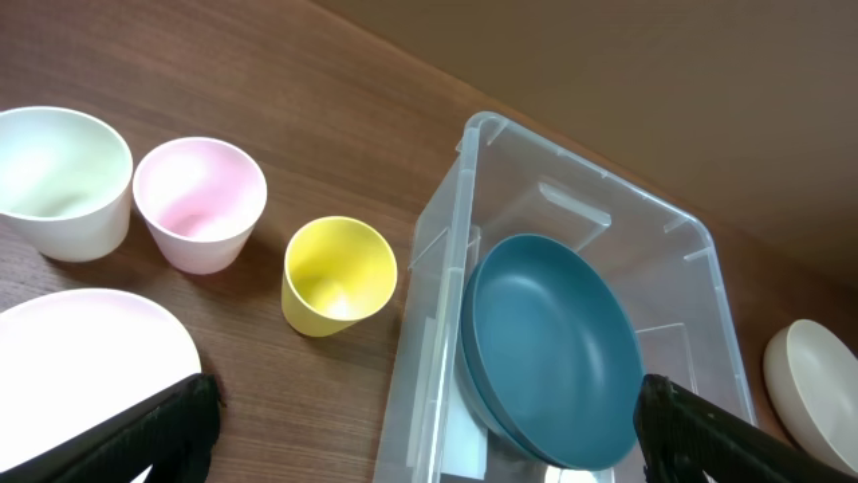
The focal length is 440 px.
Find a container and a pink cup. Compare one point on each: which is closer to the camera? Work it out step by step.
Container: pixel (519, 187), depth ≈ 39.7 cm
Pink cup: pixel (201, 192), depth ≈ 32.6 cm
Depths: 32.6 < 39.7
Closer to the camera: pink cup
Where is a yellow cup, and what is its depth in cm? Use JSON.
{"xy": [341, 260], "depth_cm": 34.6}
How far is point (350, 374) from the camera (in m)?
0.35
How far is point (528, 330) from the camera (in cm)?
41.4
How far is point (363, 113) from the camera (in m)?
0.48
